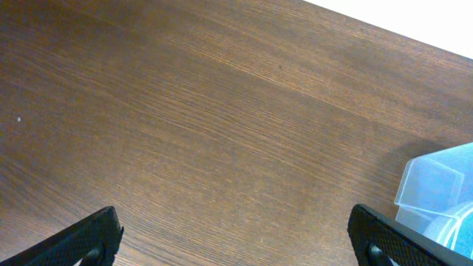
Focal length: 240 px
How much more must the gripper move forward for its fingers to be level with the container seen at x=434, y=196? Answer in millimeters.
168 millimeters
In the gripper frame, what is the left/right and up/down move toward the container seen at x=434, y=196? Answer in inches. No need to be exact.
right: 10 inches, then down: 5 inches
